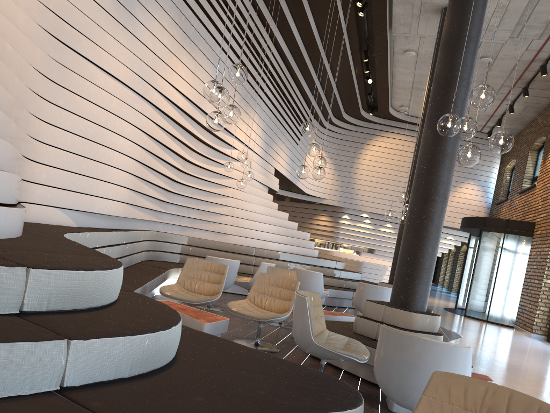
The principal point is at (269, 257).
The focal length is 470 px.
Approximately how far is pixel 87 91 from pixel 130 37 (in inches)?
37.5

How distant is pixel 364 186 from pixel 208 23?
431 inches

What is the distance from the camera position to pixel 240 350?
98.4 inches

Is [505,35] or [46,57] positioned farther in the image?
[505,35]

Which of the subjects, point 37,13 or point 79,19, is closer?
point 37,13

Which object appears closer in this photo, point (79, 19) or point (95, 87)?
point (79, 19)

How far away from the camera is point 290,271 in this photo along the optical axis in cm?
696

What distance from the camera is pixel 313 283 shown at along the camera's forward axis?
25.2 ft

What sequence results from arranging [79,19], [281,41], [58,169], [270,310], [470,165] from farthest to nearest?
[281,41] → [270,310] → [58,169] → [79,19] → [470,165]

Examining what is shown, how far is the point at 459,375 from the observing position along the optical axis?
1927mm

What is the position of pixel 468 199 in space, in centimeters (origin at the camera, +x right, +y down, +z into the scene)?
(707, -206, 1680)

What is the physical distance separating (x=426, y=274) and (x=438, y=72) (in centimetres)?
203

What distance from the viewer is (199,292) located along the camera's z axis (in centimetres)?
555

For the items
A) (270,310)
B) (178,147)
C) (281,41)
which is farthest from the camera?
(281,41)

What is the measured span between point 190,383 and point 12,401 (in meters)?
0.63

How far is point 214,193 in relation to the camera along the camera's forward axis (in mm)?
9166

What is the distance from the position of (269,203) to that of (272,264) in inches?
130

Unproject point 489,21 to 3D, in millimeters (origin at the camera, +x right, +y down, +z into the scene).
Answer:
(4225, -4537, 9114)

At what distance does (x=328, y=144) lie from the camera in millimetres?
16698

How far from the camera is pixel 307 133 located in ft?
17.6

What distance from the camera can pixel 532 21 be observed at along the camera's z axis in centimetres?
906

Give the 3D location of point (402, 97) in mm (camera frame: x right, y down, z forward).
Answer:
(4104, -4935, 14605)

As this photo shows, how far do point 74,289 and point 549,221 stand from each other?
38.9ft
